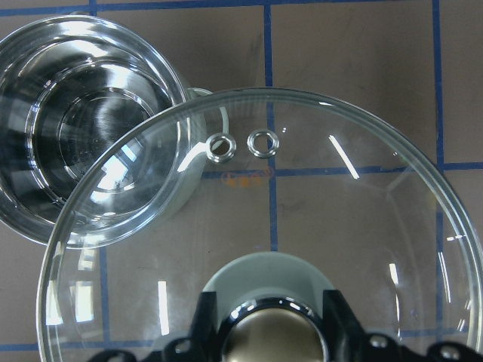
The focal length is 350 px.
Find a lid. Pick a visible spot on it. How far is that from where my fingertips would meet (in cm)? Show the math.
Where the fingertips would meet: pixel (269, 309), depth: about 16.0 cm
Lid: pixel (311, 180), depth: about 43.0 cm
Forward = object depth - fingertip depth = 43.0 - 16.0 = 27.0 cm
Right of the fingertips: about 6.9 cm
Down from the fingertips: about -5.8 cm
Total distance = sqrt(forward^2 + right^2 + down^2) = sqrt(27.0^2 + 6.9^2 + (-5.8)^2) = 28.5 cm
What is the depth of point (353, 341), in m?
0.116
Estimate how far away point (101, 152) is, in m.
0.456
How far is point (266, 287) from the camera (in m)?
0.145
